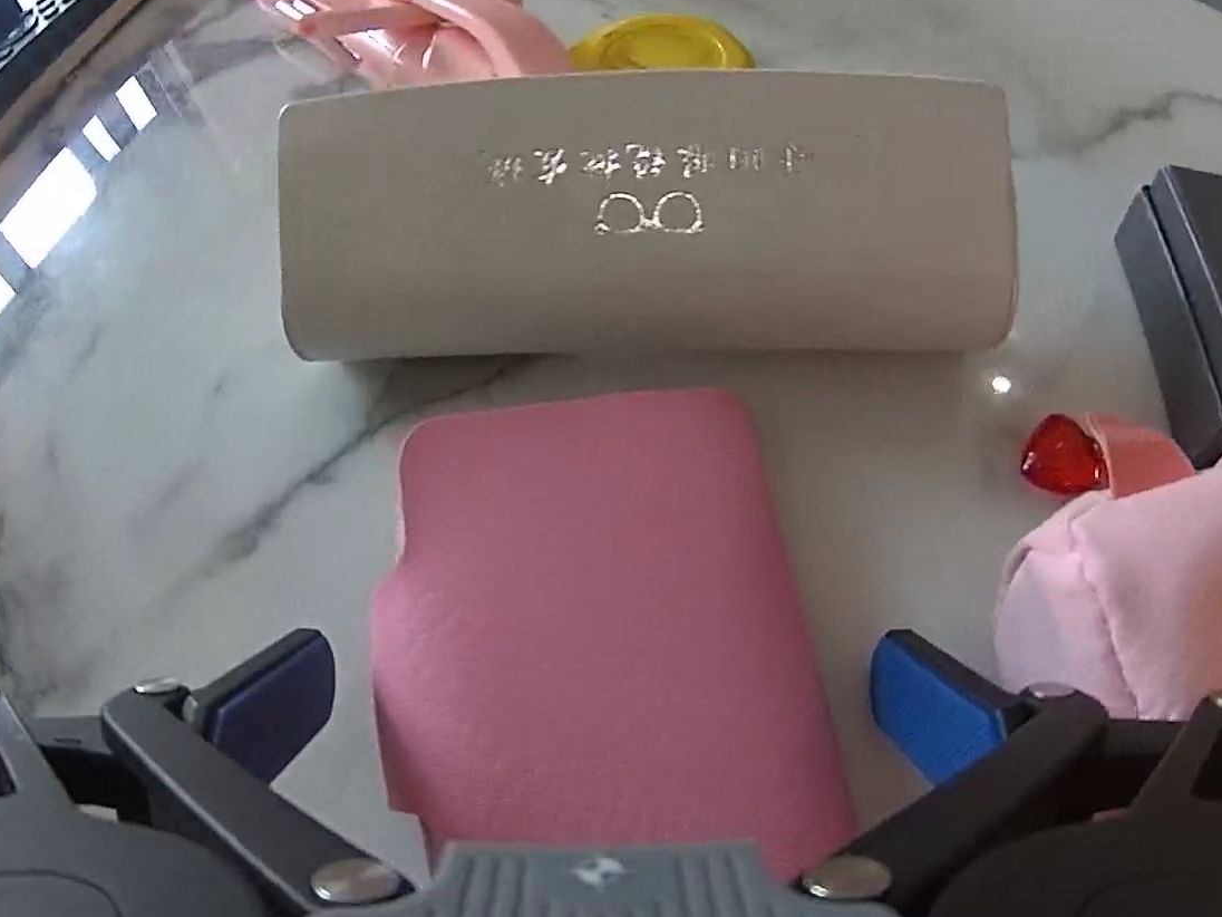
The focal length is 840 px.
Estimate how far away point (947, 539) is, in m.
0.16
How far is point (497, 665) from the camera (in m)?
0.12
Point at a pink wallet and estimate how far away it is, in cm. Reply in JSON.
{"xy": [598, 605], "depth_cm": 12.6}
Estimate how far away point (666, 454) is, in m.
0.14
